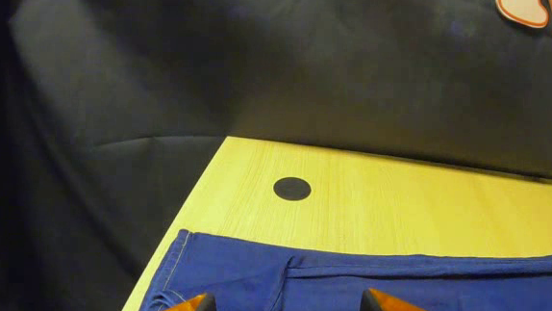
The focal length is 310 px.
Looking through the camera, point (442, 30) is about thirty-four centimetres away.
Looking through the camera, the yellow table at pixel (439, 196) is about forty-one centimetres away.
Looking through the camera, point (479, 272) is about twenty-six centimetres away.
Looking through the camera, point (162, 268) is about twenty-nine centimetres away.
